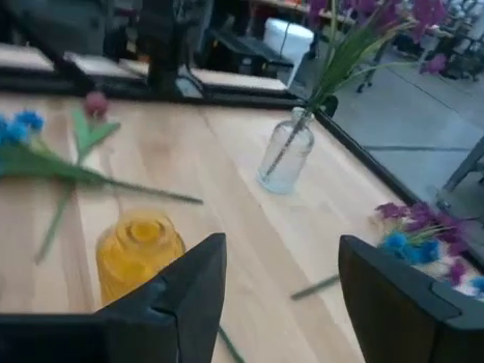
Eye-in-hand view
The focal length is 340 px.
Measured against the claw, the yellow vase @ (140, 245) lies left.
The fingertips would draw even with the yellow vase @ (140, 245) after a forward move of 13 cm.
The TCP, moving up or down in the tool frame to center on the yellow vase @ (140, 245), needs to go 8 cm down.
